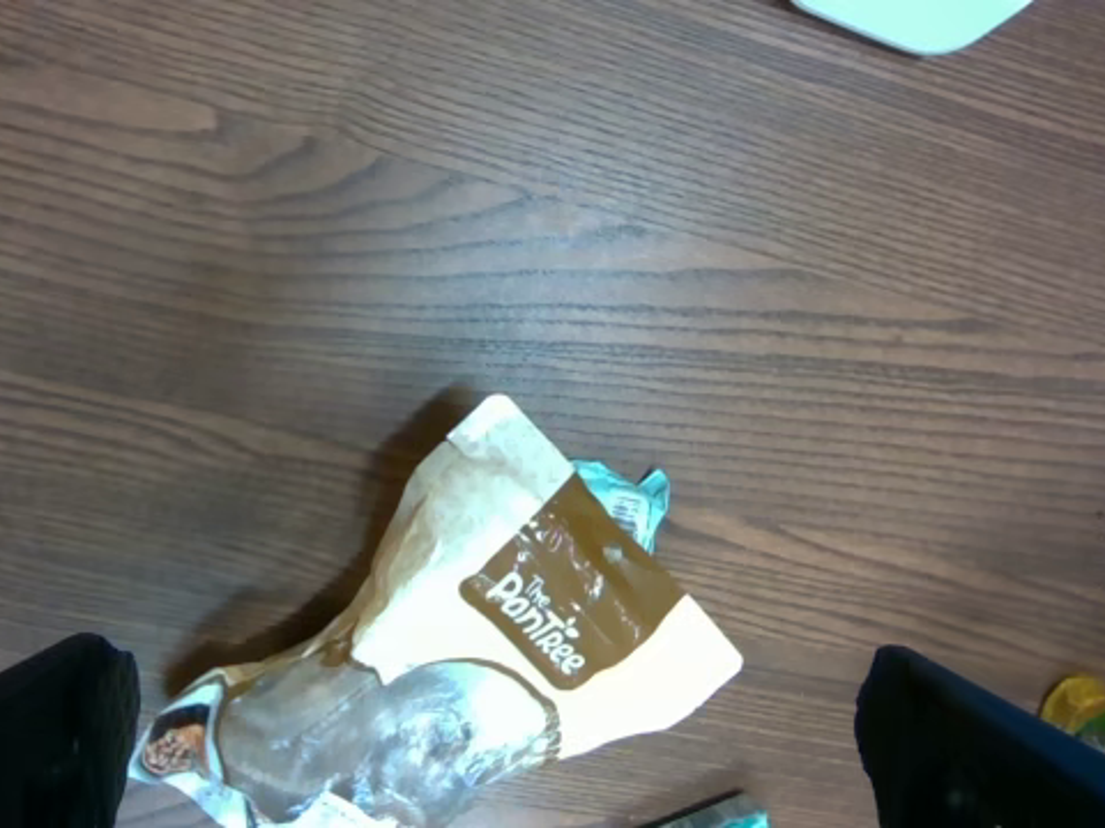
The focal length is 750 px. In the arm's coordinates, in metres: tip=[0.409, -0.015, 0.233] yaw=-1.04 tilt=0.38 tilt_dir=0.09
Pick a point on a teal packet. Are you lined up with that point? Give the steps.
Teal packet: pixel (636, 502)
Going straight down, the gripper lands at: (396, 429)
Error right in the picture ≈ 0.104 m
Error up in the picture ≈ -0.032 m
Picture right, in the arm's axes = (cos(yaw), sin(yaw)) = (cos(-1.04), sin(-1.04)) = (0.506, -0.862)
Picture up, in the arm's axes = (-sin(yaw), cos(yaw)) = (0.862, 0.506)
Move = error right * picture right + error up * picture up = 0.104 * (0.506, -0.862) + (-0.032) * (0.862, 0.506) = (0.025, -0.106) m
Goal = tip + move = (0.409, -0.015) + (0.025, -0.106) = (0.434, -0.121) m
Length of the move = sqrt(0.025^2 + (-0.106)^2) = 0.109 m
Lined up (within 0.02 m)? 0.109 >= 0.02, so no
